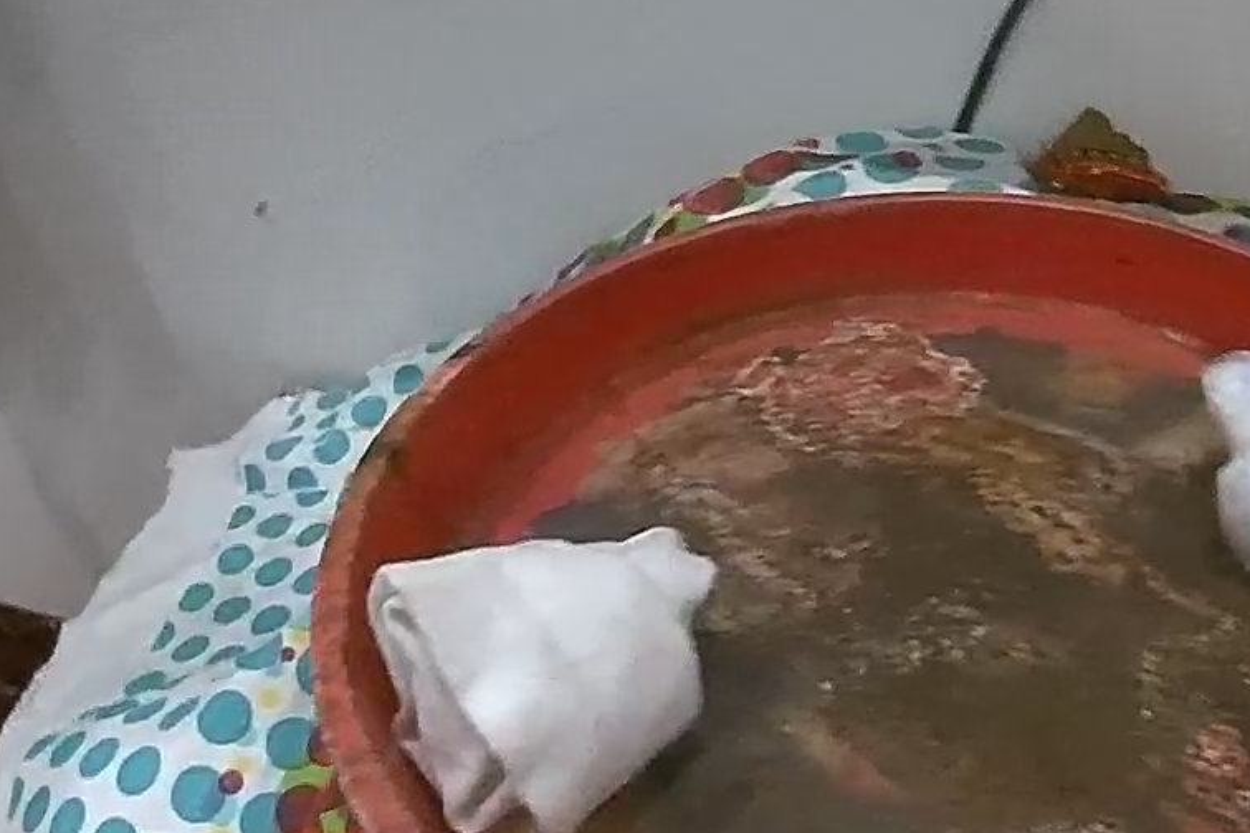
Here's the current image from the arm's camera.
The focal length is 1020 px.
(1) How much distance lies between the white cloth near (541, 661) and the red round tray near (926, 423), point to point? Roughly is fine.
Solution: ~0.17 m
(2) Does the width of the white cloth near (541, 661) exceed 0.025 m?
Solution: yes
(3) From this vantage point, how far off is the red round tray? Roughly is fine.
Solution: ~0.31 m
